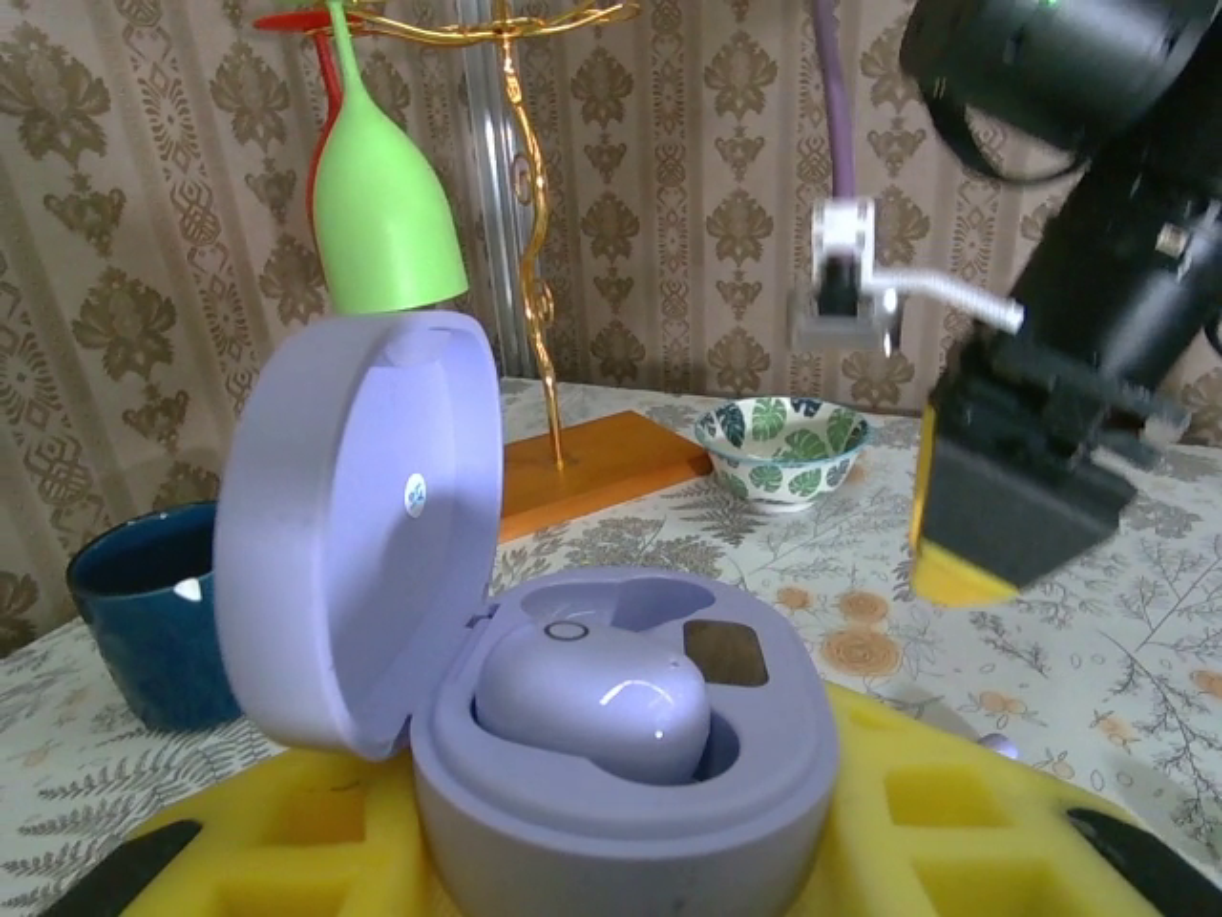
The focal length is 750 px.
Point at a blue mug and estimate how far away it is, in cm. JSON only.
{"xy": [167, 621], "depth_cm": 32.8}
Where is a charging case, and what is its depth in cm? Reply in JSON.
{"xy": [358, 514], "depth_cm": 7.6}
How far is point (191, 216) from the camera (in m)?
0.51
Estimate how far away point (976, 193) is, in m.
0.63
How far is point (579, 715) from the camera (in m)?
0.06
